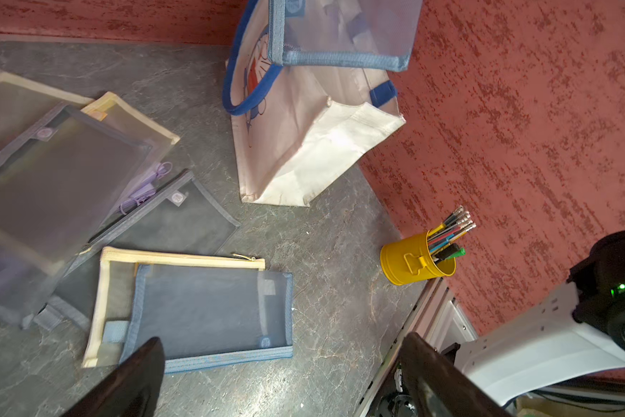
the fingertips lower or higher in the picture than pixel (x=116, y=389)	Higher
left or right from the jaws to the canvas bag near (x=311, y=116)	Right
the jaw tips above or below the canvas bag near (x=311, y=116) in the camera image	Below
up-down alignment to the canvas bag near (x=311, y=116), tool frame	Up 5 centimetres
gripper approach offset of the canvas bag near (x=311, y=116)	24 centimetres
